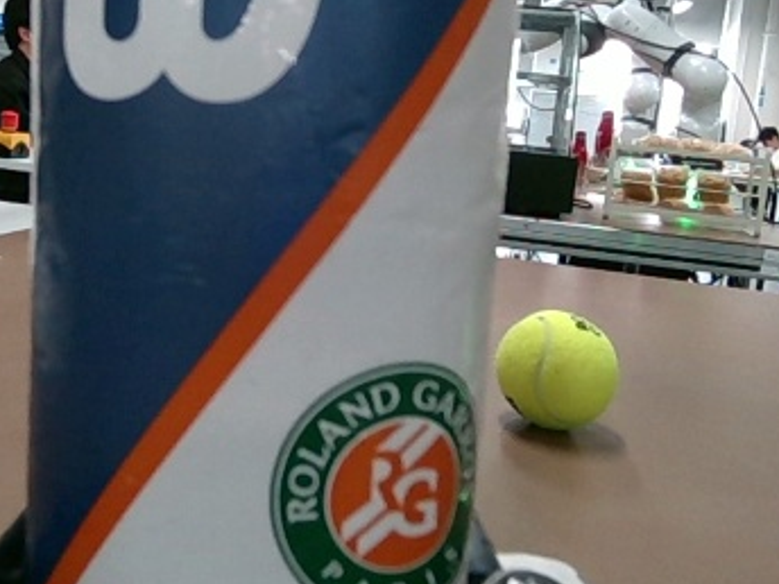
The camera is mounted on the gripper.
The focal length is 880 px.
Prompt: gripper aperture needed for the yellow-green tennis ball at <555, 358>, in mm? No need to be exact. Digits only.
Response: 66

